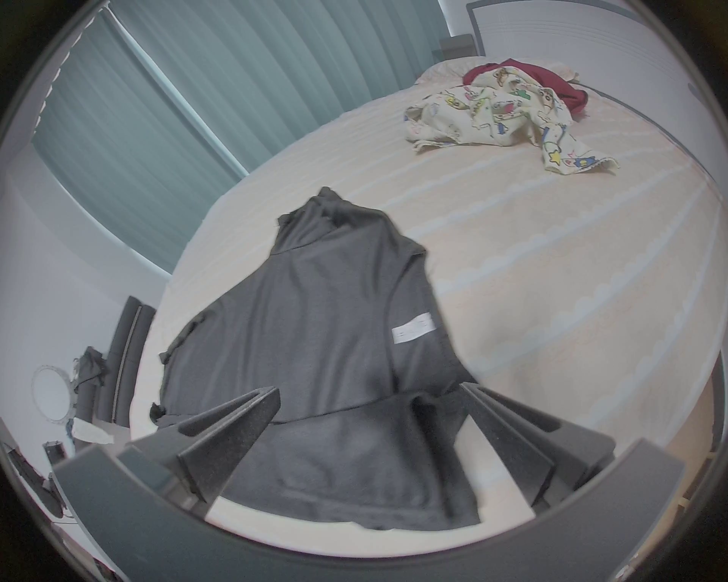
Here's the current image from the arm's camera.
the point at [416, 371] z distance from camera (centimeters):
14.0
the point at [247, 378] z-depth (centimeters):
21.2
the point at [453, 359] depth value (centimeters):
13.9
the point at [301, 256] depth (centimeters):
27.6
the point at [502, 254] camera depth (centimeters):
16.4
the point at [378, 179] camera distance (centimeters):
31.1
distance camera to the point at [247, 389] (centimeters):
20.7
